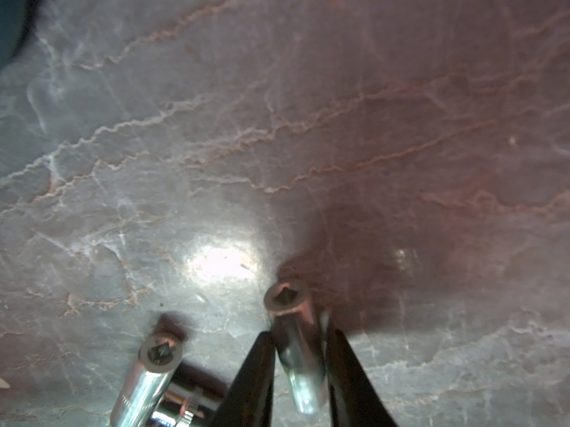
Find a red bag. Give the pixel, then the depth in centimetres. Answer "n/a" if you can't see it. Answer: n/a
